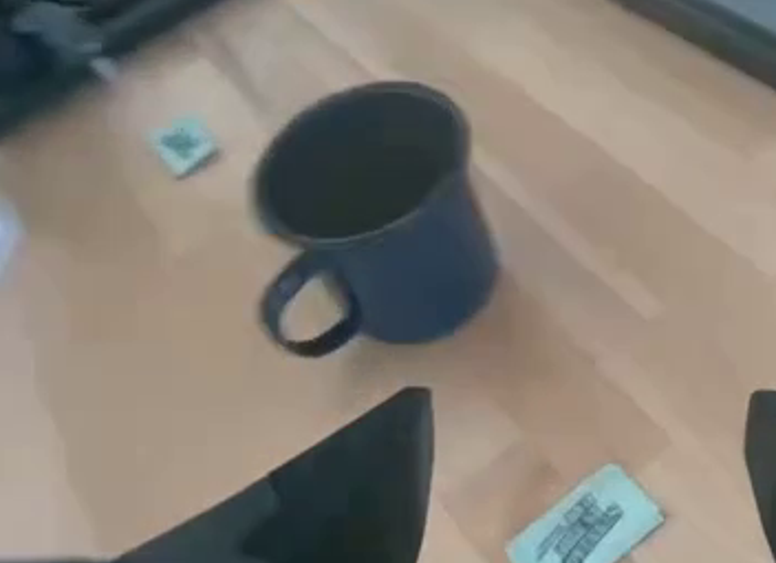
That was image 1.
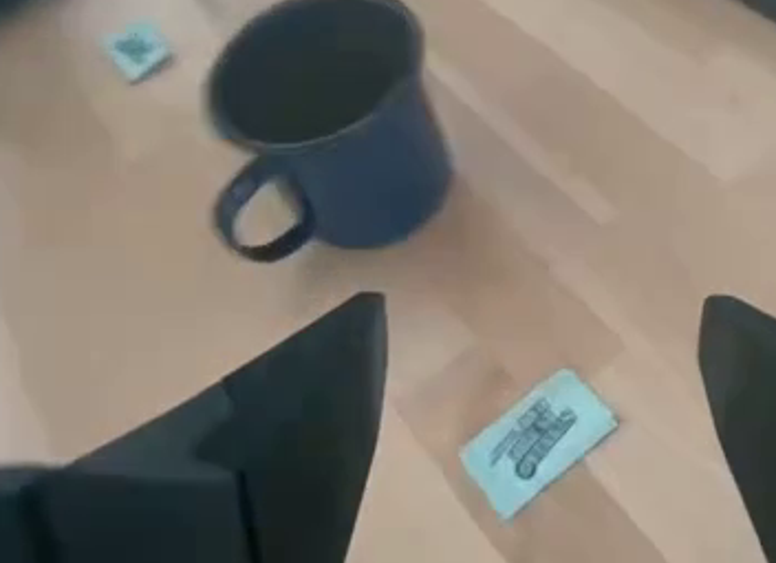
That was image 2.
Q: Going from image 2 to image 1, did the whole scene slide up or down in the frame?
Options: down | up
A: down
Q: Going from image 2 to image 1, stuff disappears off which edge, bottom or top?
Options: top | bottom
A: bottom
